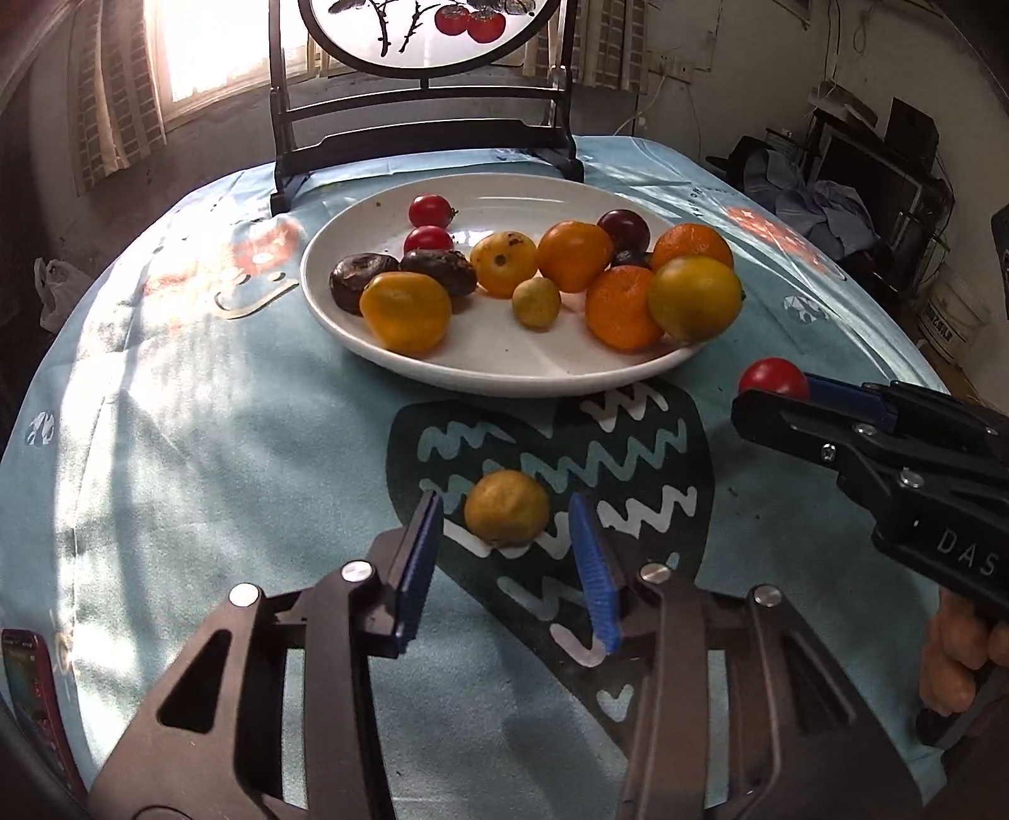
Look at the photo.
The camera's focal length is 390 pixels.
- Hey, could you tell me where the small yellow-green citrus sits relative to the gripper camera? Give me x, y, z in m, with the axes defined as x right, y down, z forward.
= (0.000, 0.035, 0.122)
